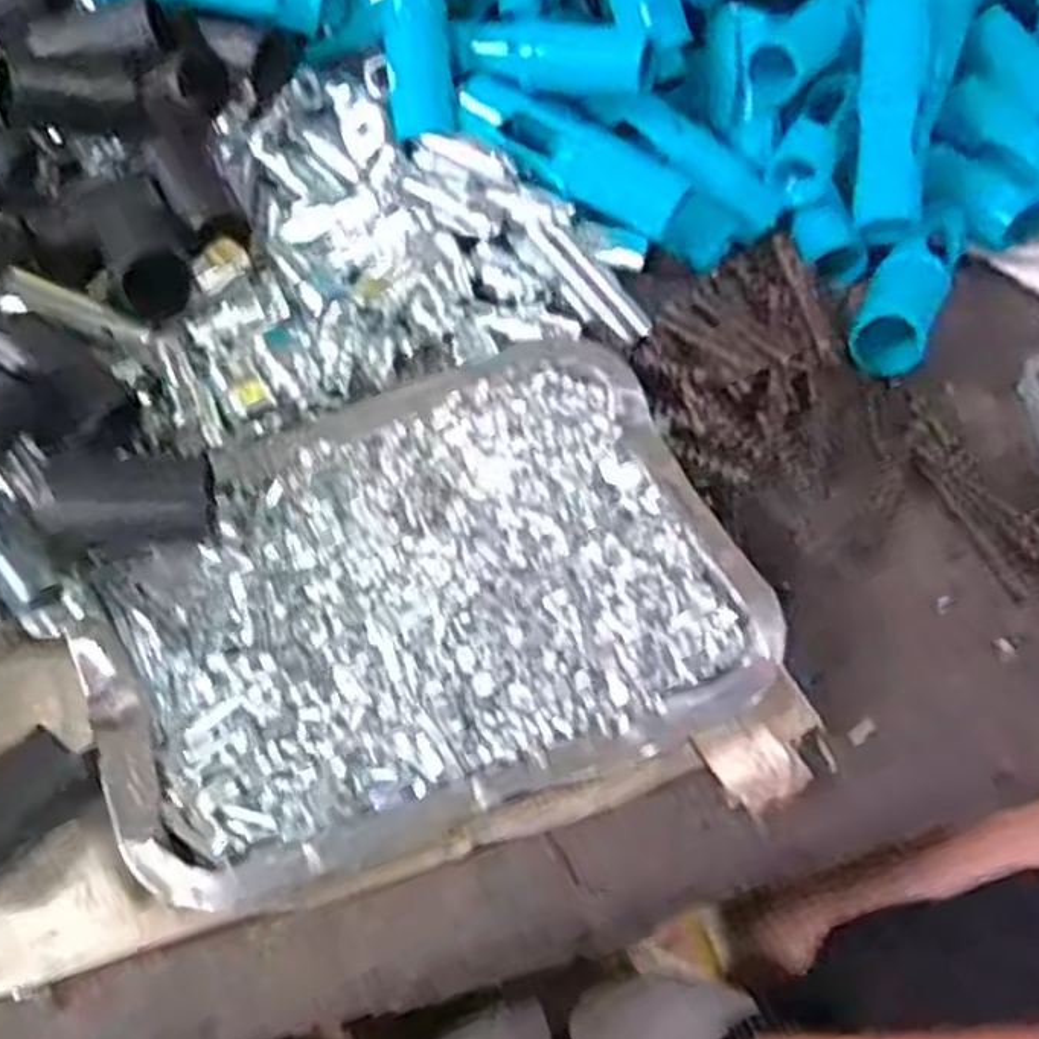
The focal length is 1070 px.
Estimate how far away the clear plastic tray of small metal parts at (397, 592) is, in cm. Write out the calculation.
Edges: (96, 746), (771, 587)
Actual span ≈ 27.3 cm
Span in the image = √((771 - 96)² + (746 - 587)²) = 693 px
Distance = focal length · actual span / span in the image = 1070 · 27.3 / 693 = 42.2 cm
